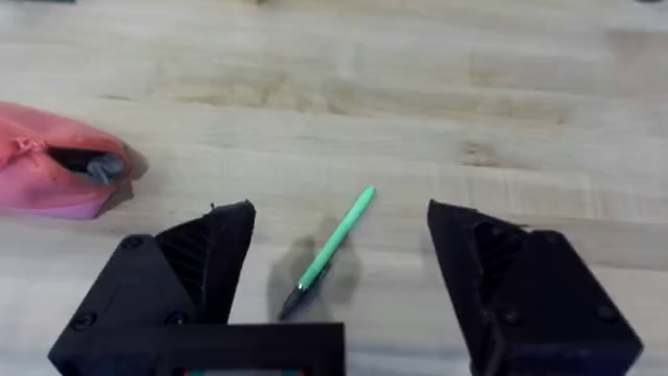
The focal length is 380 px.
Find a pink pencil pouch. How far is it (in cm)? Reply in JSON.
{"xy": [66, 167], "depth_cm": 30.0}
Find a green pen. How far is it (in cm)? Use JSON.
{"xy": [318, 264], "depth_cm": 33.8}
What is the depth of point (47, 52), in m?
0.398
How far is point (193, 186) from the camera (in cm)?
36.2
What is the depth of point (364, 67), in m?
0.409
